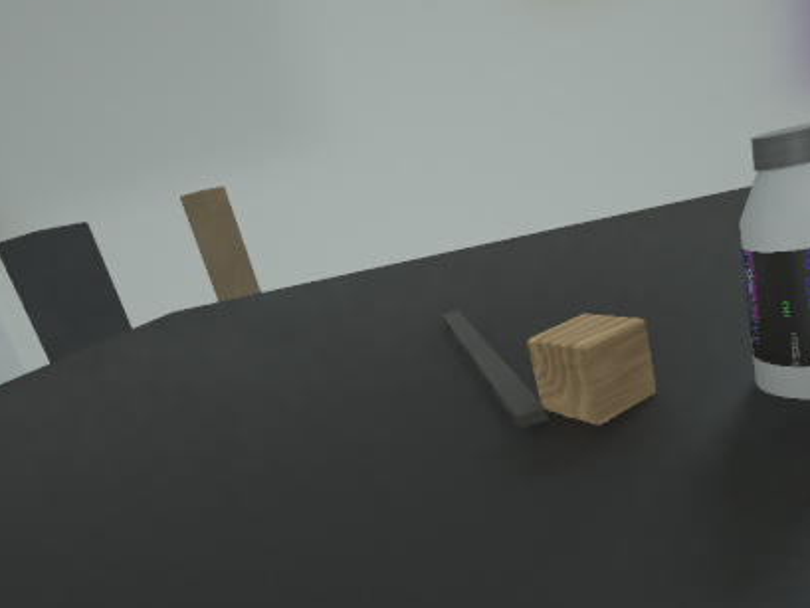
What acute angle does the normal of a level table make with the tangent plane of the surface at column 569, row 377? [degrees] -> 0°
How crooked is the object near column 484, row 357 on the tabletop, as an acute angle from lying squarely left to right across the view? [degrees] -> 85°
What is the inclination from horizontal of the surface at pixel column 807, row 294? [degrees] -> 90°
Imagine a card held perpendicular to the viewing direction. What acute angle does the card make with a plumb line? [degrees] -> 11°
